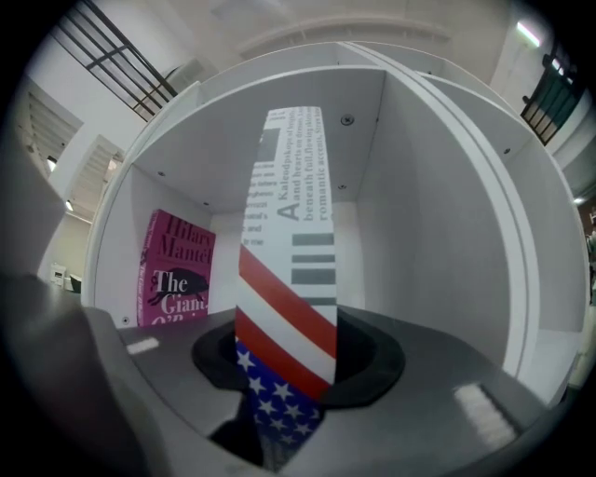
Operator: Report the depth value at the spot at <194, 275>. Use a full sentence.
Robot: In camera coordinates, the spot at <194, 275> has a depth of 26.4cm.
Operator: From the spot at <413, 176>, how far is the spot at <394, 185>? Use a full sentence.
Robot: Between the spot at <413, 176> and the spot at <394, 185>, the distance is 3.2cm.
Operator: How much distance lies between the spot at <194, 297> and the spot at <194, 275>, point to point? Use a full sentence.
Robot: The straight-line distance between the spot at <194, 297> and the spot at <194, 275> is 5.1cm.
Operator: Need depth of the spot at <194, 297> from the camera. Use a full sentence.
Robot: The image puts the spot at <194, 297> at a depth of 25.5cm.
